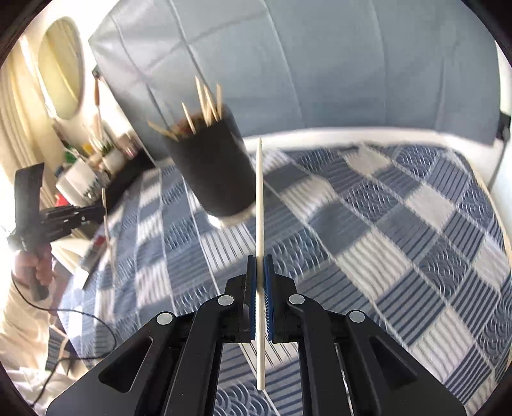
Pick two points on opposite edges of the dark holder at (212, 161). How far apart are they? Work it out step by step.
Actual span: about 9.7 cm
Opposite edges: (187, 183), (245, 152)
Span in the image = sqrt((245 - 187)^2 + (183 - 152)^2) = 66 px
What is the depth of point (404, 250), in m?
0.193
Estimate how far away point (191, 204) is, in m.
0.394
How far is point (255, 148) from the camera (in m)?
0.469
